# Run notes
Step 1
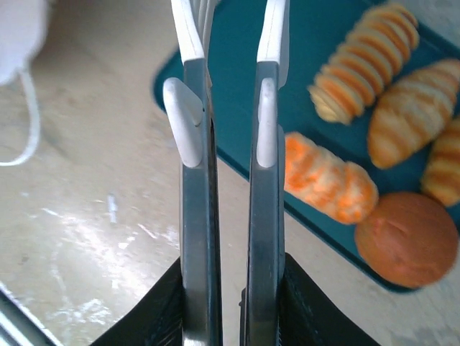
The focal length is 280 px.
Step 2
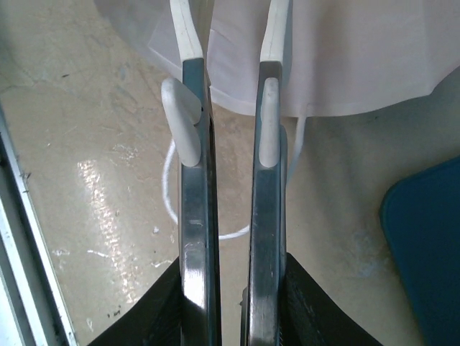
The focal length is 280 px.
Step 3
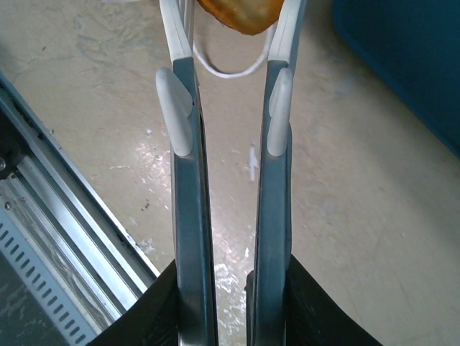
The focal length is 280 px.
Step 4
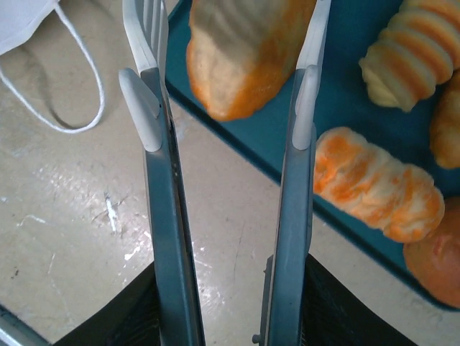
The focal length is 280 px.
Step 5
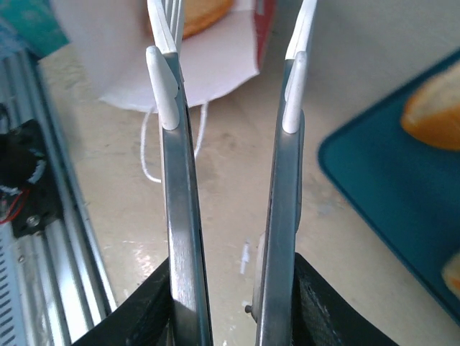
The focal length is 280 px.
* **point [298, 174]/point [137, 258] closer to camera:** point [298, 174]
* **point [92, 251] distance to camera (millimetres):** 351
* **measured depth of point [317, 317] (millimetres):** 62
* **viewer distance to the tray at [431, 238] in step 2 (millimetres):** 248
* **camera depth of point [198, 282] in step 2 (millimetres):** 73
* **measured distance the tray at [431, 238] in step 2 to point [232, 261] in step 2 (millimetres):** 178
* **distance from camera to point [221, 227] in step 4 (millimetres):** 271
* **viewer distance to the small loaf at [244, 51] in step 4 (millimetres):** 202
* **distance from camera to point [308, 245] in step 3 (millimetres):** 258
